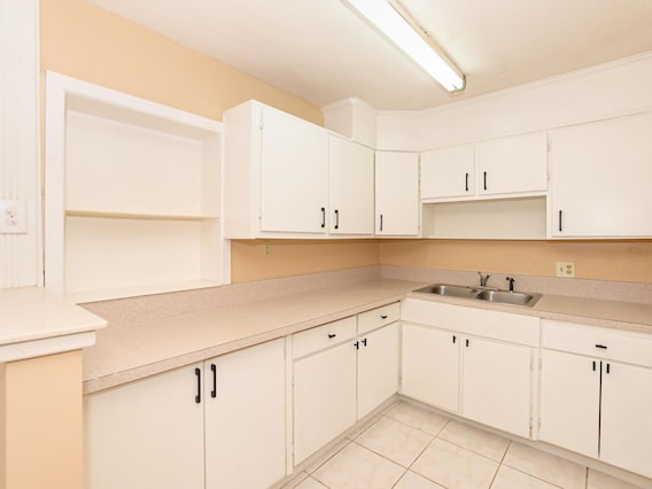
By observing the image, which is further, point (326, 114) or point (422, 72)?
point (326, 114)

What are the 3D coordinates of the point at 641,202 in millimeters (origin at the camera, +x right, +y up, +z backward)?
(1898, 253, -1957)

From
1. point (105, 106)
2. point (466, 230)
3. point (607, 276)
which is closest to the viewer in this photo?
point (105, 106)

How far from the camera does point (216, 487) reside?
1454 millimetres

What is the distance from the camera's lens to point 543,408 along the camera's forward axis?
6.63 feet

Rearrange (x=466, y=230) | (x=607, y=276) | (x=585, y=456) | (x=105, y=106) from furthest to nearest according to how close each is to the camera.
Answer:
(x=466, y=230)
(x=607, y=276)
(x=585, y=456)
(x=105, y=106)

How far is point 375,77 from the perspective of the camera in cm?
227

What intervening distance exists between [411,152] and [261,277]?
170 centimetres

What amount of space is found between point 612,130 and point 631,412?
1.65 meters

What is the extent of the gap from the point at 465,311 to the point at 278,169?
5.30ft

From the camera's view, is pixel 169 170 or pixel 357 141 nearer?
pixel 169 170

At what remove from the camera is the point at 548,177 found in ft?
7.43

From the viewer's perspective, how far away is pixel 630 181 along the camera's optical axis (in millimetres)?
1985

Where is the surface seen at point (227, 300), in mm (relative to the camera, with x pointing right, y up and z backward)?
(-628, -356, -2109)

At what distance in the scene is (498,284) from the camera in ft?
9.07

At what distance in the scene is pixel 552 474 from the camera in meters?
1.88

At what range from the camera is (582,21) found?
5.49 ft

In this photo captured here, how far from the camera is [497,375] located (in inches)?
85.9

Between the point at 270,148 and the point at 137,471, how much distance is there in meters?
1.64

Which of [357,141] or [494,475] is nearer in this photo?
[494,475]

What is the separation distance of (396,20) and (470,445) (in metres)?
2.52

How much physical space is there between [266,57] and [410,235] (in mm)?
1767

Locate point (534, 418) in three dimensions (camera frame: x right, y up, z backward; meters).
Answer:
(1.31, -1.09, -2.05)
